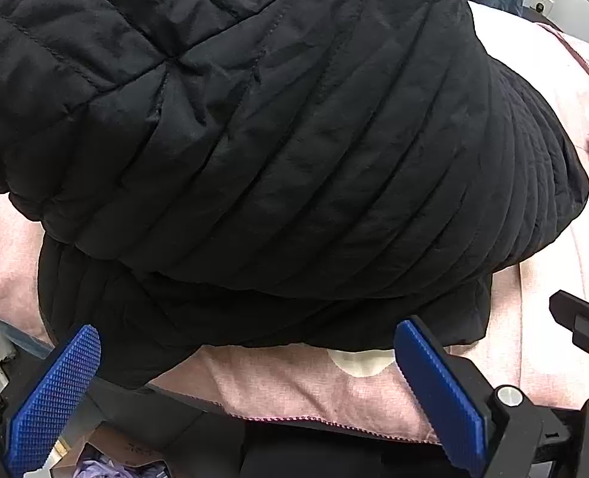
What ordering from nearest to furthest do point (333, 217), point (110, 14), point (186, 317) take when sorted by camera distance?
1. point (110, 14)
2. point (333, 217)
3. point (186, 317)

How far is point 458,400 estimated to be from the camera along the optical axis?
0.252 feet

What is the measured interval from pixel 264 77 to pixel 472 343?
0.310 m

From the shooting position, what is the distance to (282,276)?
177 mm

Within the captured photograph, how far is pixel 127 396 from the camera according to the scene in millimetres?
878

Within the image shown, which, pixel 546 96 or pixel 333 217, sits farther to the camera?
pixel 546 96

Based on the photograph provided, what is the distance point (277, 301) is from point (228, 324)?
3.9 cm

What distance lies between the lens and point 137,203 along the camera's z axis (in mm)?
134

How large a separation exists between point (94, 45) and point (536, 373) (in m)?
0.410

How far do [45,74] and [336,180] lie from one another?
110 millimetres

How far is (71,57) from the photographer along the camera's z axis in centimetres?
8.5

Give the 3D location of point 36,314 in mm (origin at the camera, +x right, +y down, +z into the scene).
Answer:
(-242, 78, 283)

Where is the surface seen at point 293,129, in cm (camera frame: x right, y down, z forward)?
(0.0, -3.9, 12.7)

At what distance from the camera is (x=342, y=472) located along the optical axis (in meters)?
0.334

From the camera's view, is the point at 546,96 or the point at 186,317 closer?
the point at 186,317

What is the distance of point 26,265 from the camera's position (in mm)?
280

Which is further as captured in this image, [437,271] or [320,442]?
[320,442]

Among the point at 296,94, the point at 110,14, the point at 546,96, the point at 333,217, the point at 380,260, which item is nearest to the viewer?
the point at 110,14

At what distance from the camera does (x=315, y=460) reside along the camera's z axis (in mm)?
343

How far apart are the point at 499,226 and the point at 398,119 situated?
0.356ft

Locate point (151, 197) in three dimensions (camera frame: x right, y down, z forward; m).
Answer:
(-0.054, -0.016, 0.131)

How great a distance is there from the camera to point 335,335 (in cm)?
26.7

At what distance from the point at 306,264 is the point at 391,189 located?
0.053 metres
